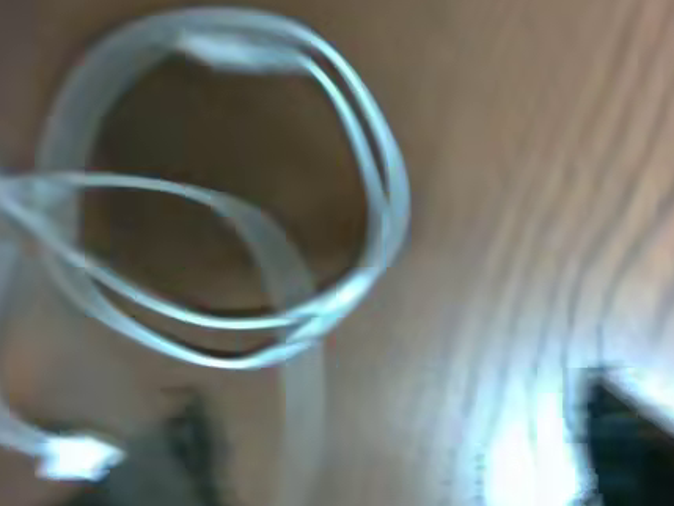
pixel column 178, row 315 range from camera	6.5 inches
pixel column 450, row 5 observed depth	6.0 inches
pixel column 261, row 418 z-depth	6.6 inches
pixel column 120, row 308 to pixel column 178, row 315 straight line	0.7 inches
